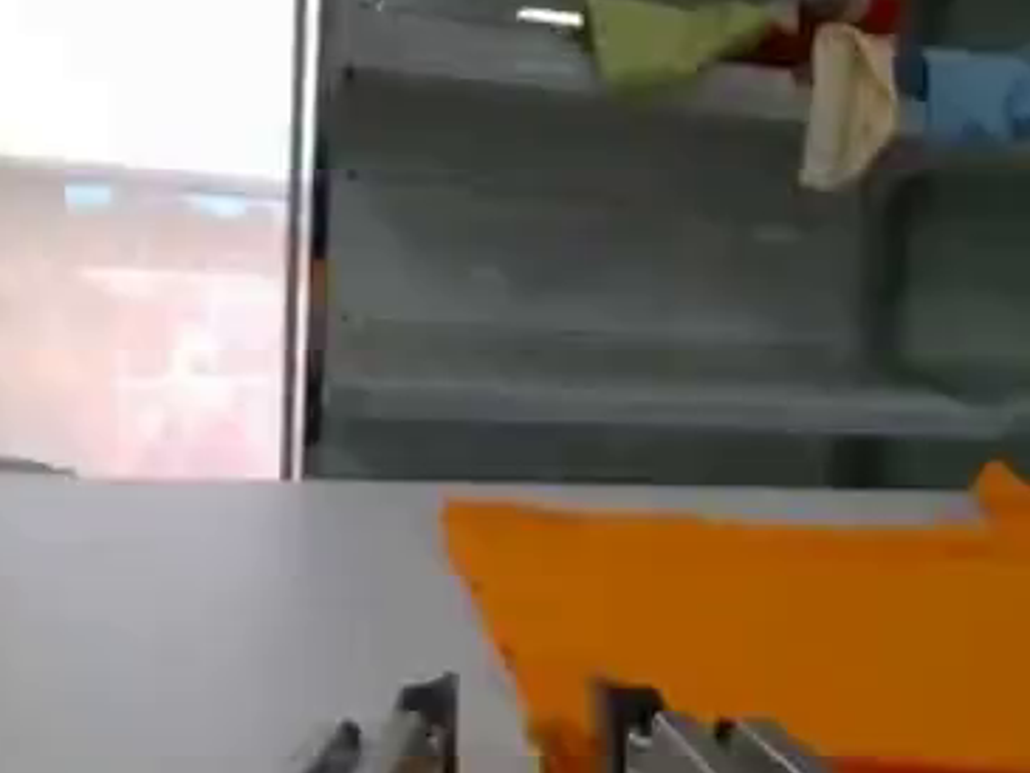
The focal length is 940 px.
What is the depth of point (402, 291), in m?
1.358
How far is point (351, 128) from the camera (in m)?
1.281
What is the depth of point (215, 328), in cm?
149.9
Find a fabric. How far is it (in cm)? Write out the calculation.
Pixel: (850, 128)
Edge pixels: (844, 184), (863, 35)
Apparent span = sqrt((863 - 844)^2 + (184 - 35)^2) = 150 px
Real span ≈ 15.9 cm
Depth = focal length * real span / apparent span = 940 * 15.9 / 150 = 99.6 cm
